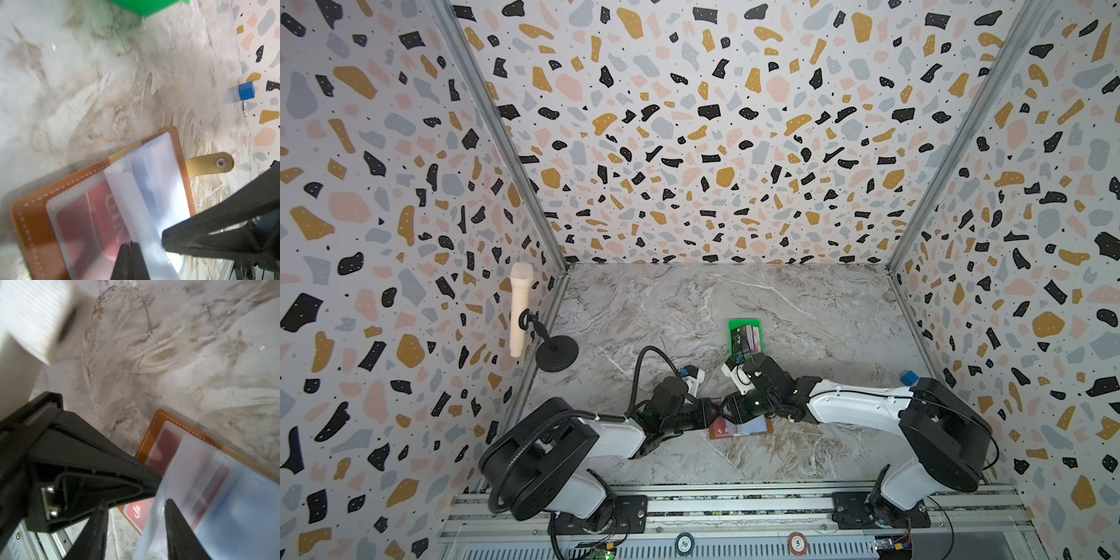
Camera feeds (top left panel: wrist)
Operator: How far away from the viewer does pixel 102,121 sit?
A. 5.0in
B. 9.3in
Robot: A
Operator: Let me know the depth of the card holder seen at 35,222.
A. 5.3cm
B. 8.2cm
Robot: B
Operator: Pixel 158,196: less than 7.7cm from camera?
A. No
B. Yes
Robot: A
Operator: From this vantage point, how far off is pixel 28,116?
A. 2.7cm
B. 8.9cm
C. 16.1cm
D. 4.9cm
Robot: B
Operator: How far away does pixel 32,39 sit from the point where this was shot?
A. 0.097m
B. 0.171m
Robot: A
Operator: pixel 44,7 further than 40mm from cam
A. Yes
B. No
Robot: A
